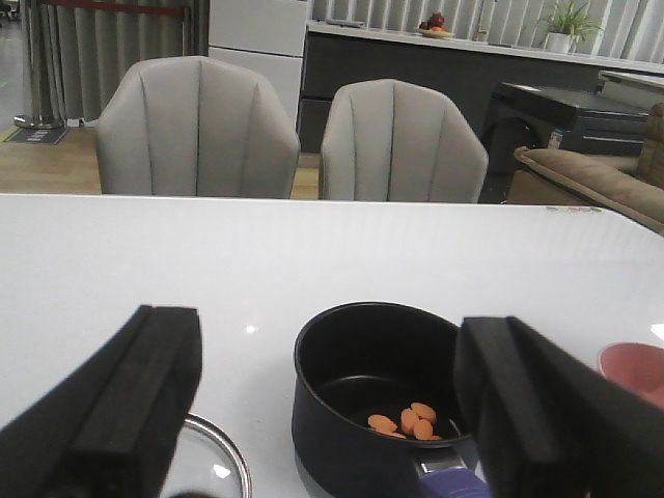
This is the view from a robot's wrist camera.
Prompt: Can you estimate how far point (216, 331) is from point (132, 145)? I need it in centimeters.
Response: approx 79.9 cm

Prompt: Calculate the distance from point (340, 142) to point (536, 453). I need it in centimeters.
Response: My estimate is 125.4 cm.

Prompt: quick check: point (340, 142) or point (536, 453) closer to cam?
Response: That would be point (536, 453).

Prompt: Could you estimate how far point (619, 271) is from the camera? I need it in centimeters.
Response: Somewhere near 83.6 cm.

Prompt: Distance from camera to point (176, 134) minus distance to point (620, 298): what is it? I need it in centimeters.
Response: Around 53.5 cm, I think.

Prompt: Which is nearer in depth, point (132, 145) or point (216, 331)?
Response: The nearer one is point (216, 331).

